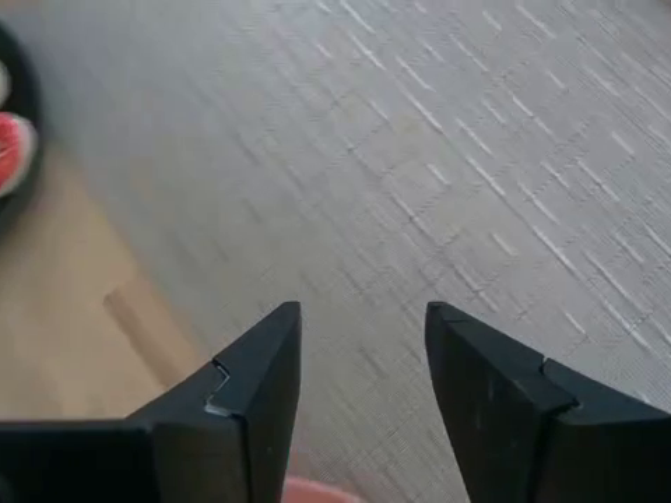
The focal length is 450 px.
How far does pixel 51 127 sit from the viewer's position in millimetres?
291

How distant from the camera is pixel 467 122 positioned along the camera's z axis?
0.929 feet

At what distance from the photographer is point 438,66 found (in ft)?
0.959

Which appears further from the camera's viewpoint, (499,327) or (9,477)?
(499,327)

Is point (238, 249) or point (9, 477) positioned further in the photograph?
point (238, 249)

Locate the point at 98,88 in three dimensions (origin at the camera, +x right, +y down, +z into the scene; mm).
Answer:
(-156, -108, 297)

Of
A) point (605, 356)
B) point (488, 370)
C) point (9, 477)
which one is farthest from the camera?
point (605, 356)

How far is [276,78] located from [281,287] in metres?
0.136

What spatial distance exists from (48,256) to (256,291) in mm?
130

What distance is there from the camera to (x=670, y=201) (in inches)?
10.53

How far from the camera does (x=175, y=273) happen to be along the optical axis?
267 mm

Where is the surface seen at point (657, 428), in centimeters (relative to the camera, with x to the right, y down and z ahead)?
(3.1, 1.7, 4.3)

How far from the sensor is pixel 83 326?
26.1 centimetres

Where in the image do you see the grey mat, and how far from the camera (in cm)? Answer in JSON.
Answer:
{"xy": [471, 154], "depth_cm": 27.8}

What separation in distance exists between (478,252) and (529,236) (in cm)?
3.1

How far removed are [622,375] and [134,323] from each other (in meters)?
0.274

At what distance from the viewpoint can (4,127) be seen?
10.58 inches

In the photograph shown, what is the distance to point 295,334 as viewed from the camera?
92mm
